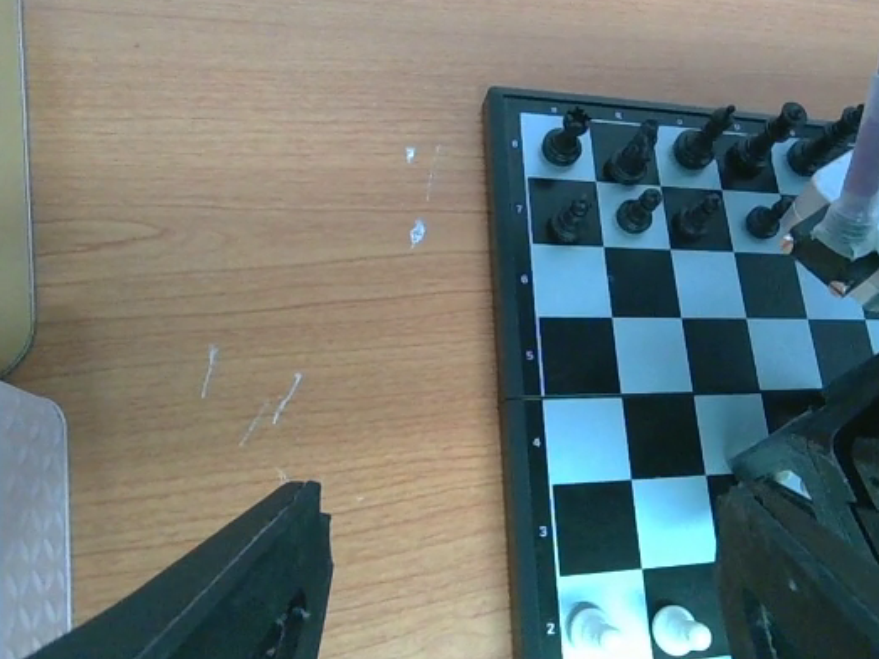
1. What lateral offset separates the board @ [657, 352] from the gripper's fingertips, in cm? Round it.
6 to the right
2. What lateral offset separates the white pawn @ [679, 632] from the gripper's fingertips, in cm? Round it.
5 to the right
3. Up or down, and how much, to bring the fingers in line with the white pawn @ [679, 632] in the wrist camera picture, in cm? Round it.
13 down
4. Compute the distance along the gripper's forward axis from the finger tips to the white pawn @ [679, 632]. Answer in cm. Round it. Number only.
8
5. would 8.4 centimeters of forward travel leave the gripper short of the board
(yes/no)
Yes
